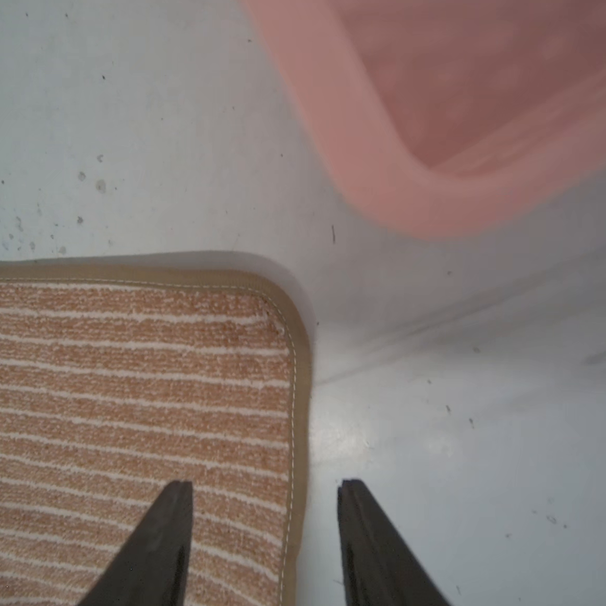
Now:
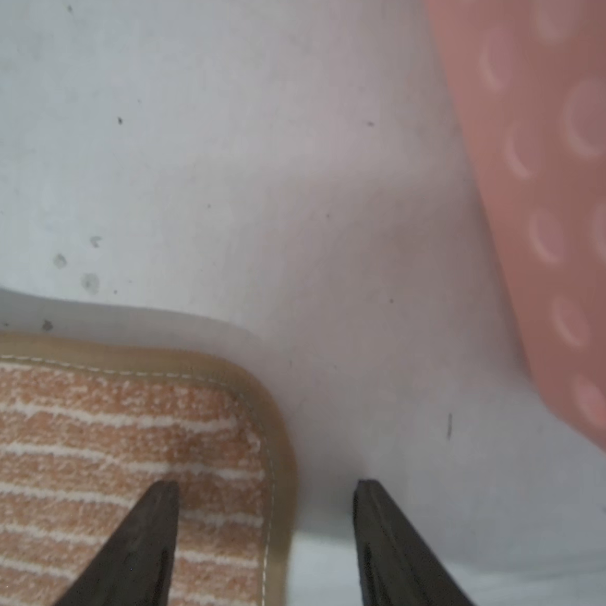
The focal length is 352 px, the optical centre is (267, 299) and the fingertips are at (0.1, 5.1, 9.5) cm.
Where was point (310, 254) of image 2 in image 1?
[226, 136]
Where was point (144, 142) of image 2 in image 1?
[119, 88]
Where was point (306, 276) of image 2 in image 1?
[227, 152]
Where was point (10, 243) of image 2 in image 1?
[52, 171]
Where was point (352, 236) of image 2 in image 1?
[250, 118]
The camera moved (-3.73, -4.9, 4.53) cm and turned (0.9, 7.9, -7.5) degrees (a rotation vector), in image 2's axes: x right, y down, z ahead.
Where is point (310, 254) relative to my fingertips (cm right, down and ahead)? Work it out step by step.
In image 1: (226, 136)
Lens distortion: small, but non-square pixels can throw off triangulation
Estimated depth: about 9.0 cm
Right of the camera = (x - centre x) * depth / focal length = (310 - 267) * 9.0 / 352 = 1.1 cm
Down from the camera = (y - centre y) * depth / focal length = (254 - 299) * 9.0 / 352 = -1.2 cm
Offset = (right, down, depth) - fingertips = (1.1, -1.2, 9.0) - (0.1, 5.1, 9.5) = (1.0, -6.3, -0.5) cm
Would the fingertips close on that exact spot? no
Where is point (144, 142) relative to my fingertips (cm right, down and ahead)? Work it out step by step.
In image 1: (119, 88)
Lens distortion: small, but non-square pixels can throw off triangulation
Estimated depth: about 9.0 cm
Right of the camera: about -3.1 cm
Down from the camera: about -3.7 cm
Offset = (right, down, depth) - fingertips = (-3.1, -3.7, 9.0) - (0.1, 5.1, 9.5) = (-3.2, -8.8, -0.5) cm
Would the fingertips close on that exact spot? no
